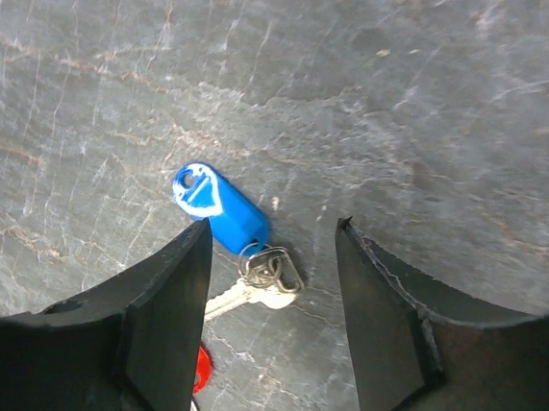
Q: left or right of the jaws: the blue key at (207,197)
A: Left, no doubt.
